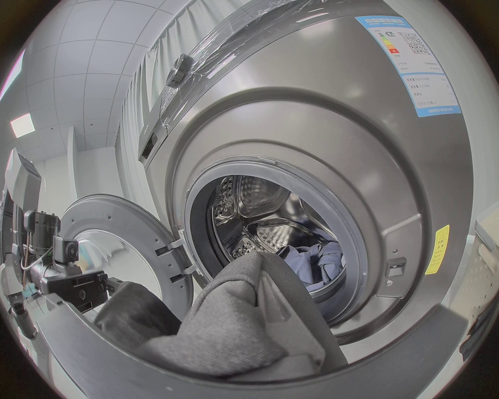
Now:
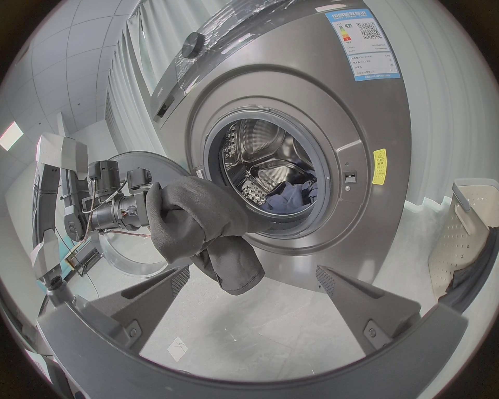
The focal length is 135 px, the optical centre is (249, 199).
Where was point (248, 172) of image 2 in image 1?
[245, 228]
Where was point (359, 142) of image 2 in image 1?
[418, 217]
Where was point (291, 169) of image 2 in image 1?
[294, 228]
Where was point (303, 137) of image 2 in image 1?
[332, 212]
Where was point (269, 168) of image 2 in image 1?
[270, 226]
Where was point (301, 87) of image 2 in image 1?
[331, 125]
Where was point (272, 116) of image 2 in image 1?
[280, 174]
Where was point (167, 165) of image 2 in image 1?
[142, 219]
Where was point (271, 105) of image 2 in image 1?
[280, 154]
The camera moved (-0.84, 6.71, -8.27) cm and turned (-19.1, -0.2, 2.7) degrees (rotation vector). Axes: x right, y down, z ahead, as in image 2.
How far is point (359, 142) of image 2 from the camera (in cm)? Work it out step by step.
Match in image 1: (418, 217)
Lens distortion: too large to triangulate
Estimated depth ≈ 14.9 cm
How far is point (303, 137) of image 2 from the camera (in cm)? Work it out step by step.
Match in image 1: (332, 212)
Lens distortion: too large to triangulate
Estimated depth ≈ 19.0 cm
